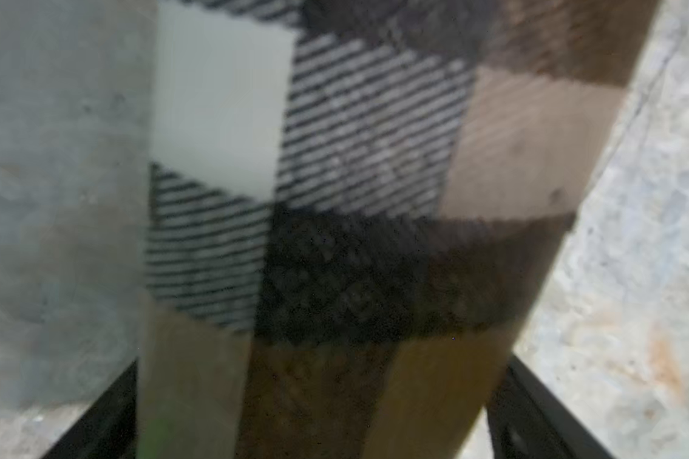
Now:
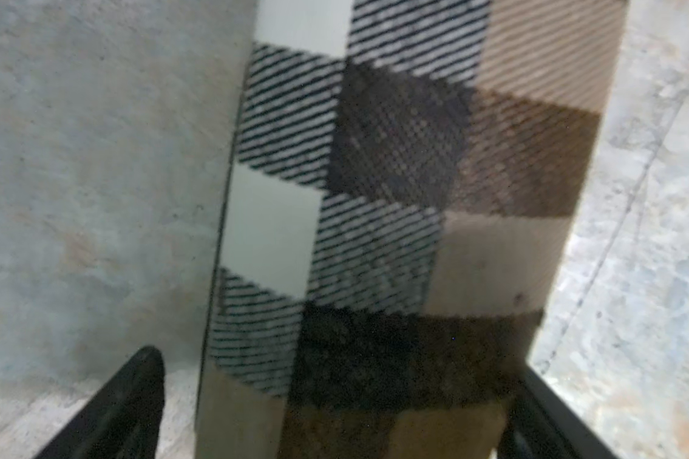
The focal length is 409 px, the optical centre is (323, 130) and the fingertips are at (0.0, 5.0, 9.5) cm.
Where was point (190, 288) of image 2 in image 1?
[115, 202]
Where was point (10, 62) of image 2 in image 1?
out of view
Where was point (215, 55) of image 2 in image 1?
out of view
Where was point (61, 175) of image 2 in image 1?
out of view
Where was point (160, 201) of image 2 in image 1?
[65, 88]
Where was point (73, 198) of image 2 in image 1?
out of view
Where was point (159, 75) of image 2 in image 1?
out of view
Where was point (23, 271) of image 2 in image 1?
out of view
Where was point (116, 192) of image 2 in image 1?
[3, 76]
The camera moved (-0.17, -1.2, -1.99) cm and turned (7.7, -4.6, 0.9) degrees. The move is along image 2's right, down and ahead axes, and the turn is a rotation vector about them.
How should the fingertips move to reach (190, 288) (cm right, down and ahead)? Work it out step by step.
Same point in image 1: (115, 202)
Lens distortion: small
Without the rotation = (115, 202) rotated by (-7.7, 4.6, -0.9) degrees = (150, 260)
Disparity in x = 150 - 190 = -40 px
Pixels from centre = 150 - 323 = -173 px
Depth = (focal length · move right - pixels from centre · move ahead) / disparity = (409 · (-0.17) - (-173) · (-1.99)) / (-40) = (-69.53 - 344.27) / (-40) = -413.8 / (-40) = 10.3 cm
Right of the camera ≈ -3.3 cm
Down from the camera ≈ 3.7 cm
Offset = (right, down, depth) - fingertips = (-3.3, 3.7, 10.3) - (0.0, 5.0, 9.5) = (-3.3, -1.3, 0.8) cm
Between the fingers? maybe
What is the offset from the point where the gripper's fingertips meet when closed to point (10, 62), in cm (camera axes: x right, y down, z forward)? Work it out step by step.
Same point in image 1: out of view, so can't triangulate
Depth ≈ 9.0 cm
Right of the camera = (x - centre x) · depth / focal length = (10 - 323) · 9.0 / 409 = -6.9 cm
Down from the camera = (y - centre y) · depth / focal length = (62 - 130) · 9.0 / 409 = -1.5 cm
Offset = (right, down, depth) - fingertips = (-6.9, -1.5, 9.0) - (0.0, 5.0, 9.5) = (-6.9, -6.5, -0.5) cm
Between the fingers? no
